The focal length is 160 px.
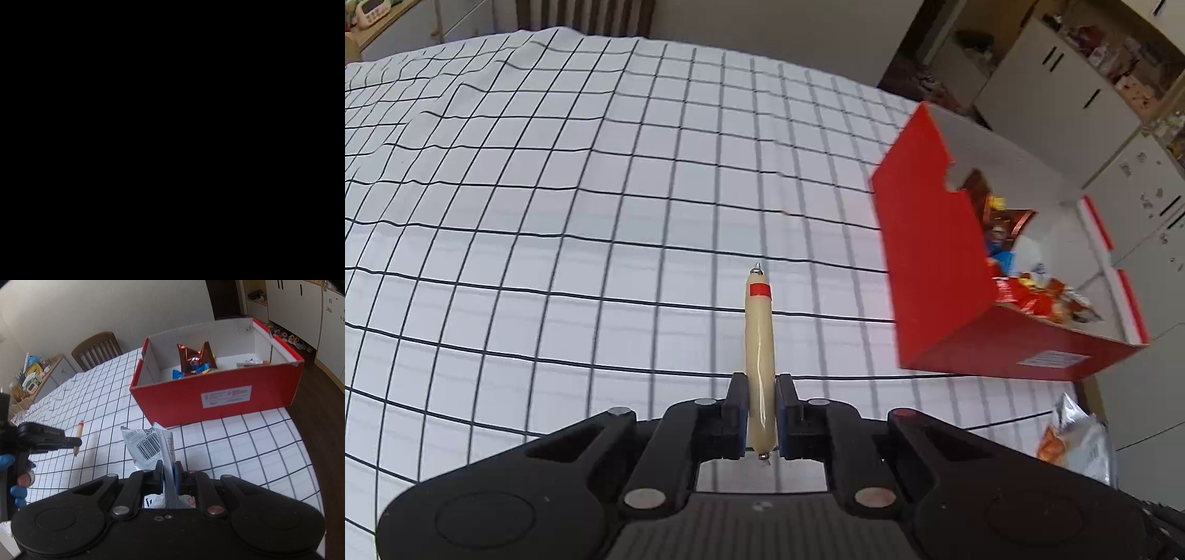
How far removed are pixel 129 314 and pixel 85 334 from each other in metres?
0.389

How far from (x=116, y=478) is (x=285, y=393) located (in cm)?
28.5

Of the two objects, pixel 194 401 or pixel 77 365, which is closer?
pixel 194 401

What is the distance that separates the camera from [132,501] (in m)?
0.063

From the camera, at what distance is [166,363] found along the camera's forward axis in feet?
1.360

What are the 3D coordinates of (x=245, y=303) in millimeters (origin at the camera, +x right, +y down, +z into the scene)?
(1340, -2180, 1961)

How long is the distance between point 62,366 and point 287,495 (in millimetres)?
1496

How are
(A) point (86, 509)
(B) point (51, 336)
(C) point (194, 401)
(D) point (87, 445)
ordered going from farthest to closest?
(B) point (51, 336) > (D) point (87, 445) > (C) point (194, 401) > (A) point (86, 509)

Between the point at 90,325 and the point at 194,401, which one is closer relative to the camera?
the point at 194,401

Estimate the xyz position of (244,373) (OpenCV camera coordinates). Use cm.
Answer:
(10.4, -7.4, 19.4)

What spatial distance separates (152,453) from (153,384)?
0.352 ft

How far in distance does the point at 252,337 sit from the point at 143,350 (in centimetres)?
28.2

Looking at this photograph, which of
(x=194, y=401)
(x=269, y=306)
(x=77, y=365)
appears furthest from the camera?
(x=269, y=306)

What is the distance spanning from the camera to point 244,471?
0.217 meters

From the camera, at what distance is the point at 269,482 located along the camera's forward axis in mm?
193

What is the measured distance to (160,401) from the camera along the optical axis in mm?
250

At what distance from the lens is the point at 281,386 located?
0.686ft

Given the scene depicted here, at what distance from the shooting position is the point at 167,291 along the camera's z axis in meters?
0.854

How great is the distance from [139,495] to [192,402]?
0.199 metres

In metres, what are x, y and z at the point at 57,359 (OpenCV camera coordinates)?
(-0.965, -0.582, 1.044)

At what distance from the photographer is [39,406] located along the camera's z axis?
0.624 m

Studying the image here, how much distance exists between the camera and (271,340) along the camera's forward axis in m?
0.240

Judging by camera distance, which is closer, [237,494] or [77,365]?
[237,494]
